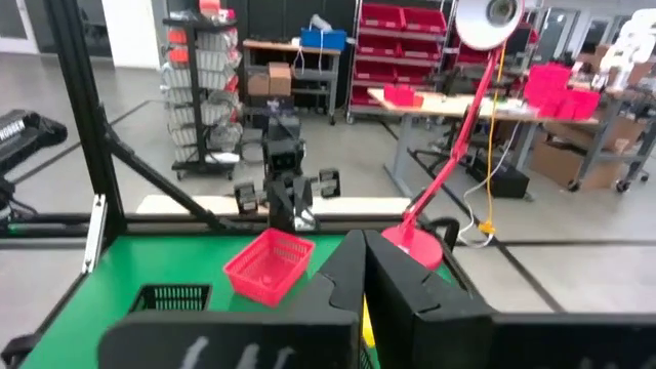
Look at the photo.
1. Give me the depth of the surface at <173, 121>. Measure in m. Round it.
2.7
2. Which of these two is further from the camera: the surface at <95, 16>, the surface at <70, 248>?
surface at <95, 16>
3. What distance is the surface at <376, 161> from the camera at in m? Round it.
3.5
